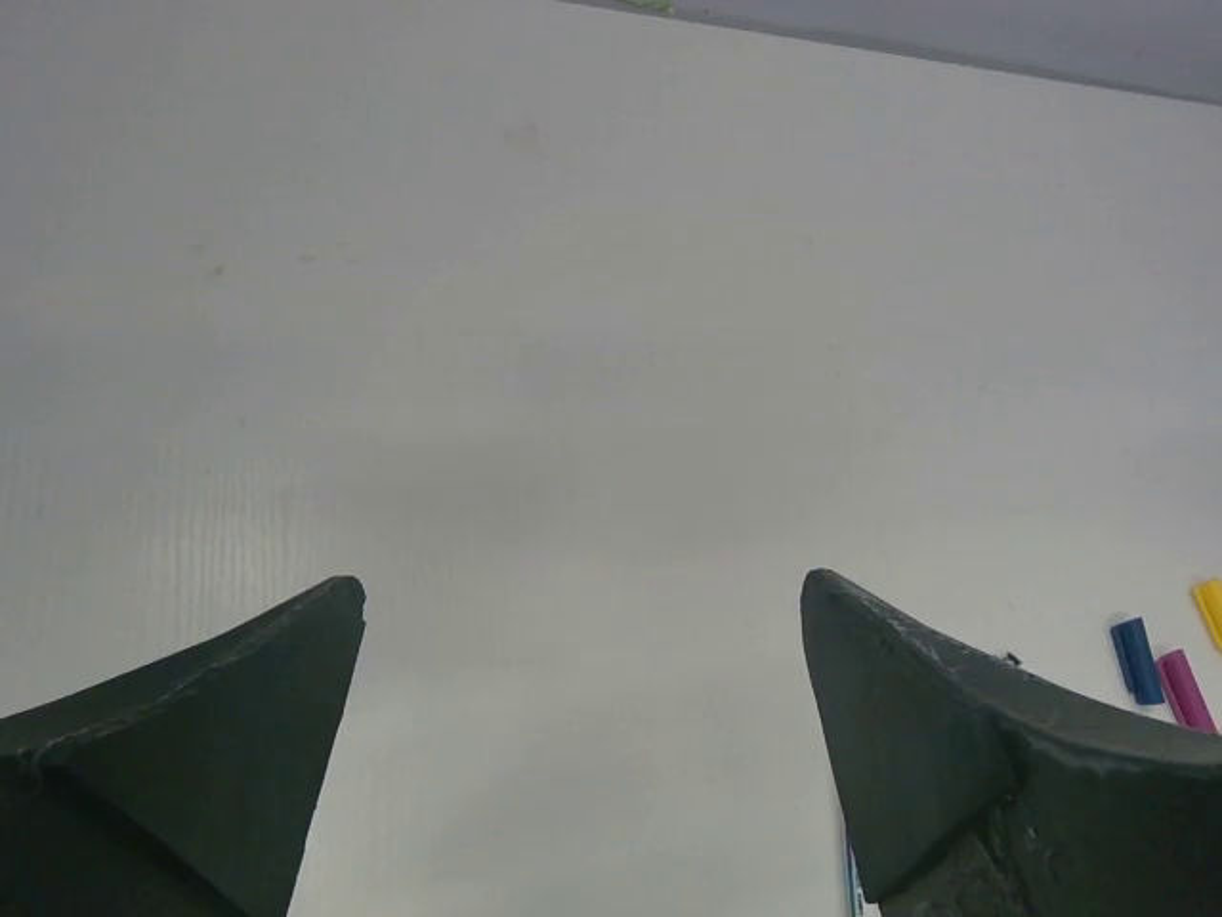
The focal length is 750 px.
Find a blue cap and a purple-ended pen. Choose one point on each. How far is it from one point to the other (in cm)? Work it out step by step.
Blue cap: pixel (1131, 640), depth ≈ 36.2 cm
Purple-ended pen: pixel (1180, 688), depth ≈ 35.9 cm
Offset in the image plane ≈ 3.2 cm
Depth offset = 36.2 − 35.9 = 0.3 cm
Distance = √(offset in the image plane² + depth offset²) = √(3.2² + 0.3²) = 3.2 cm
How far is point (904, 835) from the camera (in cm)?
9.7
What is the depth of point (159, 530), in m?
0.279
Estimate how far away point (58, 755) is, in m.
0.066
